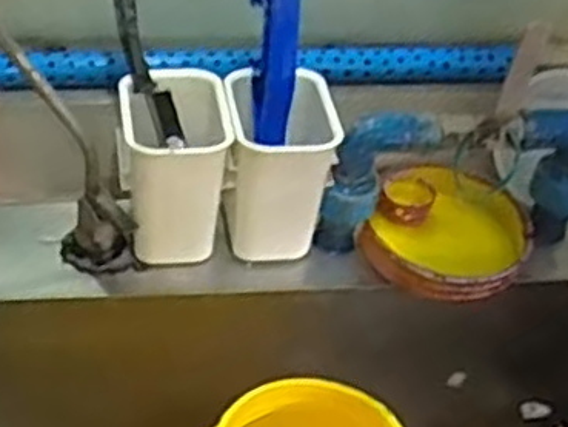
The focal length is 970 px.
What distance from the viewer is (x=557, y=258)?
0.81 metres

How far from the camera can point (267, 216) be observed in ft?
2.24

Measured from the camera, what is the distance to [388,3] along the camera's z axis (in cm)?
78.5

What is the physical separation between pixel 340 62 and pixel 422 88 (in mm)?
69

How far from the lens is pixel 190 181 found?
65.9 centimetres

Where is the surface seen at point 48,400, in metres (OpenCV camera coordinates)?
(-0.254, 0.201, 1.024)

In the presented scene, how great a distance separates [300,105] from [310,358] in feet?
1.18

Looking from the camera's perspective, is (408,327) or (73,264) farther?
(408,327)

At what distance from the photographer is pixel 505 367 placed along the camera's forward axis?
2.899 ft

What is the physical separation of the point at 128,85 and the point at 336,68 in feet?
0.58

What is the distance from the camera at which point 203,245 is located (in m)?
0.70

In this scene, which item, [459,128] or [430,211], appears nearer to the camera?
[459,128]

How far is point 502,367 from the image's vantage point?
88.5 cm

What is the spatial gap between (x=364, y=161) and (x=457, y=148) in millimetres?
69

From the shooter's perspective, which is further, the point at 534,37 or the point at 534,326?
the point at 534,326

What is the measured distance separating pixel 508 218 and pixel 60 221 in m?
0.34

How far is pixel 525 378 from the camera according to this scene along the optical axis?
876mm

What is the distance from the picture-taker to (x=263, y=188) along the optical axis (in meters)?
0.66

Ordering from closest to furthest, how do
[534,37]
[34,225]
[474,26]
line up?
[534,37], [34,225], [474,26]

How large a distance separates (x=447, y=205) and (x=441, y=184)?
0.02 meters

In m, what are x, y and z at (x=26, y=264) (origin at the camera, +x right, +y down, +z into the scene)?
(-0.187, 0.037, 0.693)

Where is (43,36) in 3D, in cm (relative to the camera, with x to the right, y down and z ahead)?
(-18.5, -13.7, 73.9)

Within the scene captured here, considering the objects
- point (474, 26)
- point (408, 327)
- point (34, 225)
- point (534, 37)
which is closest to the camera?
point (534, 37)
